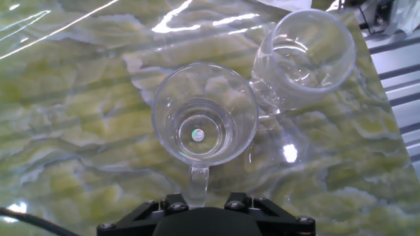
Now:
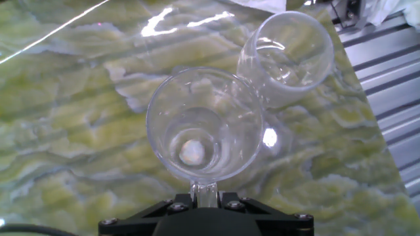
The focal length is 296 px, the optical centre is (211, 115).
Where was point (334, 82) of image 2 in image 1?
[357, 90]
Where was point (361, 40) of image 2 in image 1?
[390, 47]
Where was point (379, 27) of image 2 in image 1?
[410, 35]
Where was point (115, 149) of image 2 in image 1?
[125, 141]
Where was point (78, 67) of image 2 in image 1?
[97, 56]
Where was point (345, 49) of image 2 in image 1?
[371, 56]
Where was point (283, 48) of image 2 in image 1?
[305, 49]
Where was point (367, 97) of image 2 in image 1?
[392, 107]
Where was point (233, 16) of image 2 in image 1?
[257, 15]
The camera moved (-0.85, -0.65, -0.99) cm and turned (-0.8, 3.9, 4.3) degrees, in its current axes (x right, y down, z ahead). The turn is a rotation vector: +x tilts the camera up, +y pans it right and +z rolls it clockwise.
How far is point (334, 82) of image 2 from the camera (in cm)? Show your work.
Same point in image 1: (357, 90)
Lens distortion: small
Corrected for the turn = (357, 90) rotated by (0.8, -3.9, -4.3) degrees = (331, 77)
Disparity in y = 77 - 82 = -5 px, too small to triangulate
Depth: about 43.1 cm
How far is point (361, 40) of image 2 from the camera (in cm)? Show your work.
Same point in image 1: (390, 47)
Lens distortion: small
Corrected for the turn = (390, 47) rotated by (0.8, -3.9, -4.3) degrees = (359, 33)
Disparity in y = 33 - 40 = -7 px, too small to triangulate
Depth: about 45.5 cm
